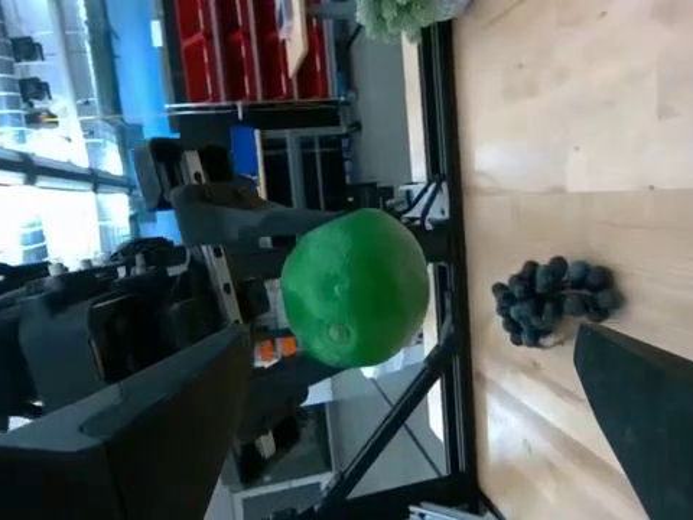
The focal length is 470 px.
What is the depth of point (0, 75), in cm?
333.8
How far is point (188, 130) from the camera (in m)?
4.045
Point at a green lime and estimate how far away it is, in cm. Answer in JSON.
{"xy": [354, 272], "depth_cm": 17.9}
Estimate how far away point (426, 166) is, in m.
0.672
